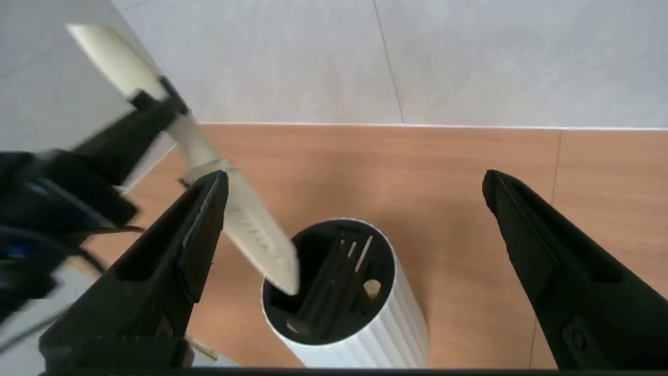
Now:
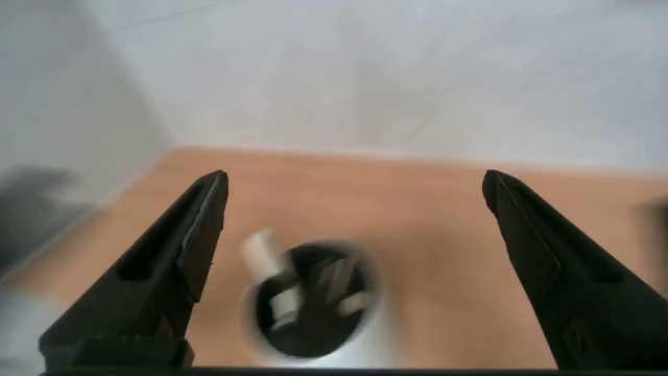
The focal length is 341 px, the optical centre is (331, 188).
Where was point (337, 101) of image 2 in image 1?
[355, 70]
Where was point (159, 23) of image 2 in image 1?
out of view
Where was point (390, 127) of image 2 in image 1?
[412, 96]
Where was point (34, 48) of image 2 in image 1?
[54, 31]
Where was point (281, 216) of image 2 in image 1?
[301, 192]
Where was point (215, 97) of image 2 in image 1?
[231, 72]
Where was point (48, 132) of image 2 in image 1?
[73, 114]
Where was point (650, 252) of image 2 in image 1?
out of view
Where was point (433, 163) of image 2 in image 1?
[459, 133]
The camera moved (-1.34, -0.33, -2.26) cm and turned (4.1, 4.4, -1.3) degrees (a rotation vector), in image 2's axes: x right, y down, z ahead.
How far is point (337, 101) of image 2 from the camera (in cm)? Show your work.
Match in image 1: (355, 70)
Lens distortion: small
Without the rotation = (355, 70) rotated by (-4.1, -4.4, 1.3) degrees = (331, 97)
Parallax in x = 331 − 337 = -6 px, too small to triangulate
Depth by eye ≈ 75.3 cm
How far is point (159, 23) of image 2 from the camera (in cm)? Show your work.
Match in image 1: out of view, so can't triangulate
Depth by eye ≈ 82.3 cm
